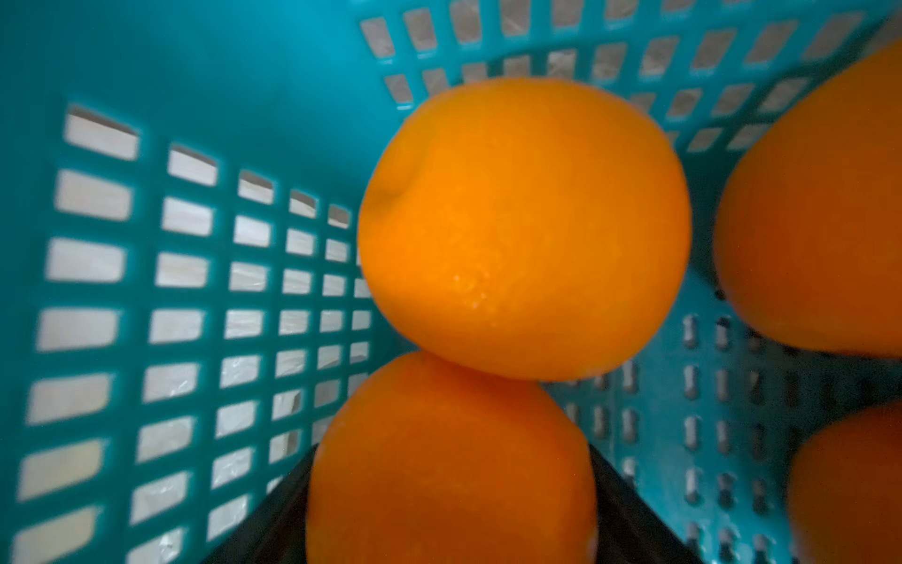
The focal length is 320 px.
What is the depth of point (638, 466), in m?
0.107
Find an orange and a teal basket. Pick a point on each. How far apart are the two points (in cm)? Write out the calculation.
Orange: pixel (809, 214), depth ~ 6.2 cm
Teal basket: pixel (198, 124), depth ~ 6.9 cm
Offset across the image ~ 12.8 cm
Depth offset = 6.9 - 6.2 = 0.7 cm
Distance = sqrt(offset across the image**2 + depth offset**2) = sqrt(12.8**2 + 0.7**2) = 12.8 cm
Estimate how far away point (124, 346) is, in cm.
6.2
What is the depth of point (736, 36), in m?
0.069
